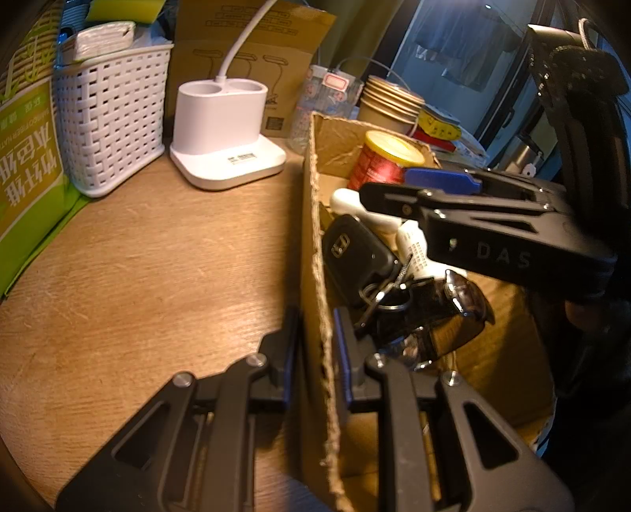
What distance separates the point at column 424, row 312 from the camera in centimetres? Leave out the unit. 9.2
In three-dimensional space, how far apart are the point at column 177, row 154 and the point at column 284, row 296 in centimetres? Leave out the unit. 16.3
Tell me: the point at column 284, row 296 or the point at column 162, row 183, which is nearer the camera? point at column 284, row 296
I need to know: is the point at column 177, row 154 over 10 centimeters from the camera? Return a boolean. True
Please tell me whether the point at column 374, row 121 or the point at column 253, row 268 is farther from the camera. point at column 374, row 121
